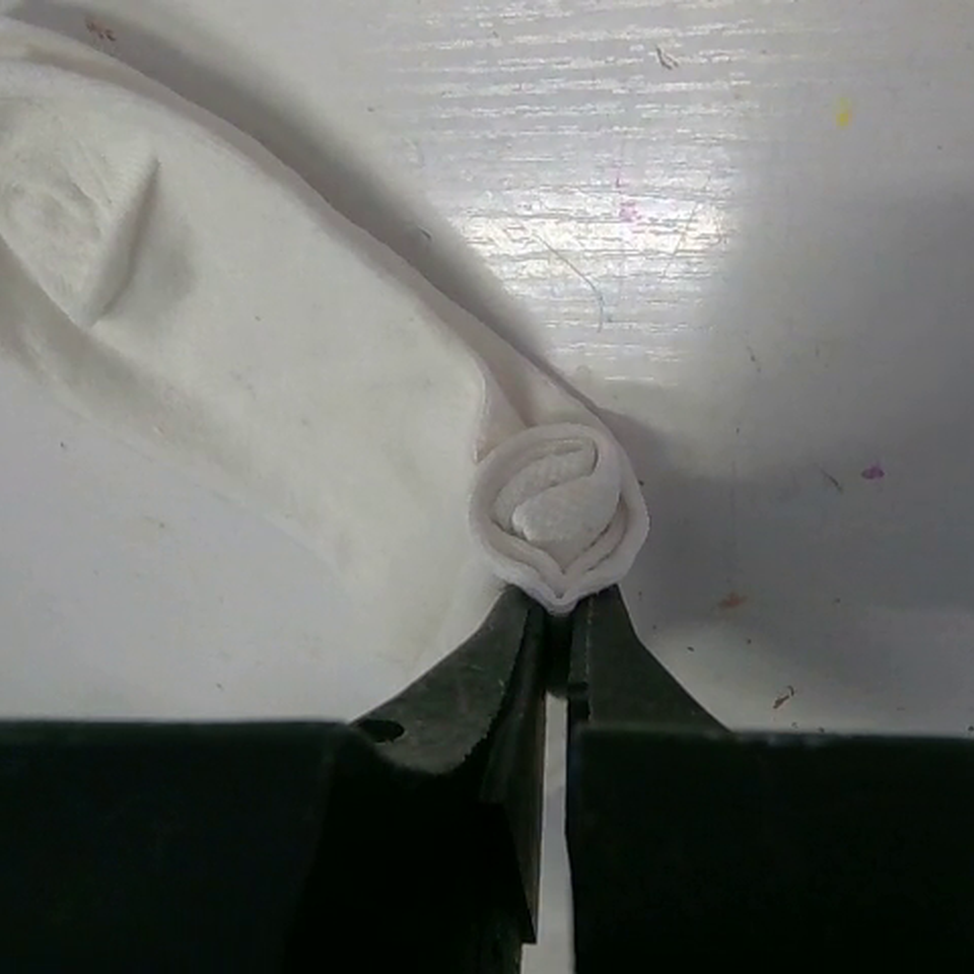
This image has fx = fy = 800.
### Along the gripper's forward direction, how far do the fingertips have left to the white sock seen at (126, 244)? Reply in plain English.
Moving straight along its axis, the tool tip reaches the level of the white sock seen at (126, 244) after 4.9 cm.

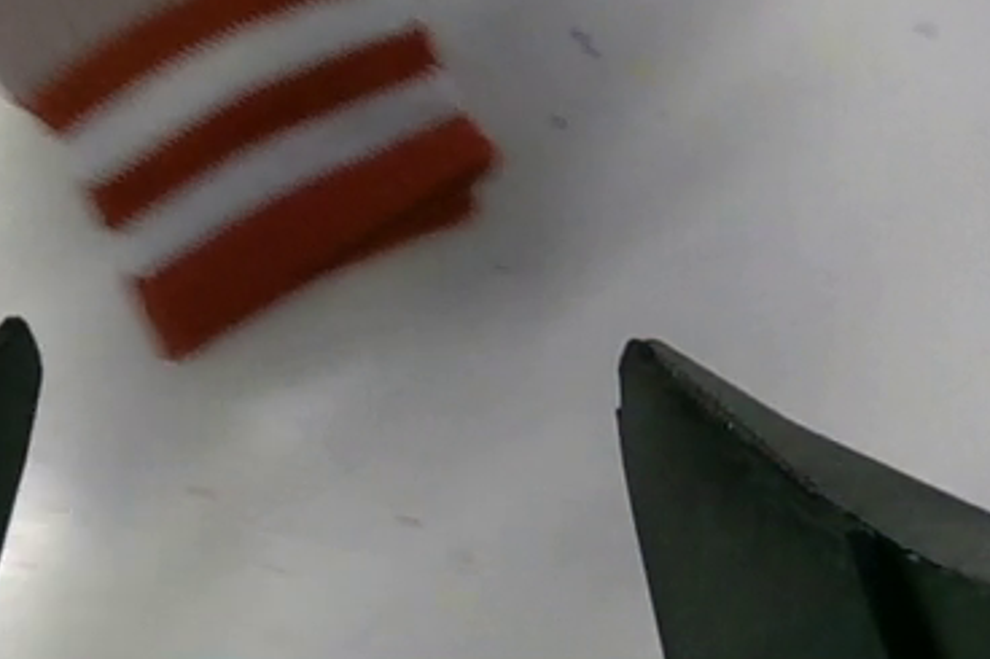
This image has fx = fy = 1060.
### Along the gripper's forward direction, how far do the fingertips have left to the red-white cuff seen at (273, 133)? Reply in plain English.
Moving straight along its axis, the tool tip reaches the level of the red-white cuff seen at (273, 133) after 5.7 cm.

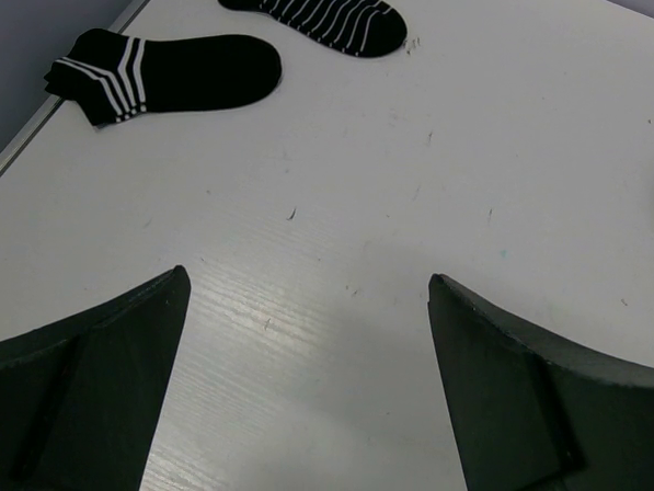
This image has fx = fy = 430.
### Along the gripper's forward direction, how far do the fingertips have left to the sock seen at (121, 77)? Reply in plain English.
Moving straight along its axis, the tool tip reaches the level of the sock seen at (121, 77) after 24.9 cm.

